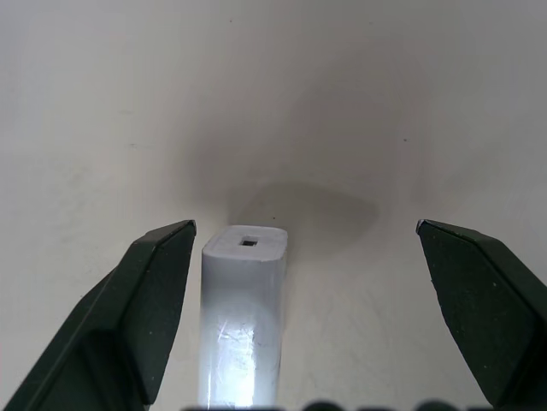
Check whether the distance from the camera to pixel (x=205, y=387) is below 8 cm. No
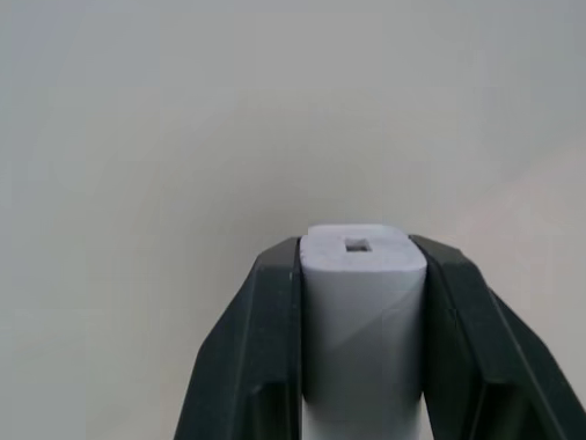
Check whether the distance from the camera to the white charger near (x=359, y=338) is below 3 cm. No
